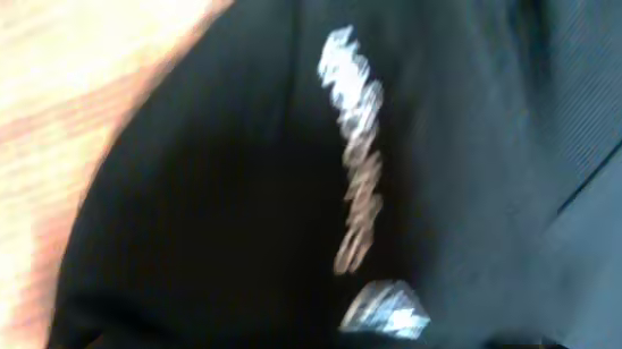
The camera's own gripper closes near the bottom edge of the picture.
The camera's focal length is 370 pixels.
How much reach is still needed along the approach axis to get level with the black cloth near (x=527, y=81)?
A) 17 cm B) 10 cm C) 3 cm D) 6 cm
Answer: C)
Checking alignment with the black cloth near (x=527, y=81): does the arm go left or right?
A) left B) right
Answer: B)
State the up/down offset of the black cloth near (x=527, y=81) from the gripper's pointing line in the gripper's own frame.
A) up by 6 cm B) down by 6 cm
Answer: A)
